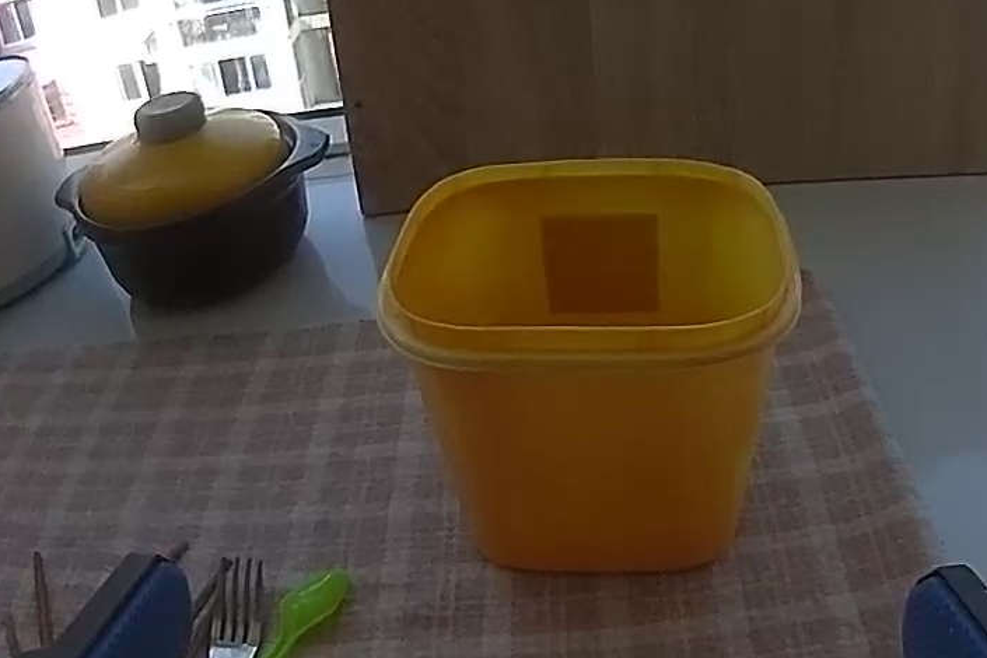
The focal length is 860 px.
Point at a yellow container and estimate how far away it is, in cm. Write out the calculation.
Pixel: (560, 262)
Edge pixels: (589, 160), (589, 570)
Span in the image = 570 − 160 = 410 px
Actual span ≈ 17.1 cm
Depth = focal length × actual span / span in the image = 860 × 17.1 / 410 = 35.9 cm
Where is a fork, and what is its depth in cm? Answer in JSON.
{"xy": [241, 597], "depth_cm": 35.6}
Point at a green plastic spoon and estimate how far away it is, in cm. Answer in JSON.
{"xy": [319, 597], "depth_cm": 35.1}
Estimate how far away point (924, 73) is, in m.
0.570
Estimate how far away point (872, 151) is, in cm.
60.2
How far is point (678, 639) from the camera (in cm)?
33.0
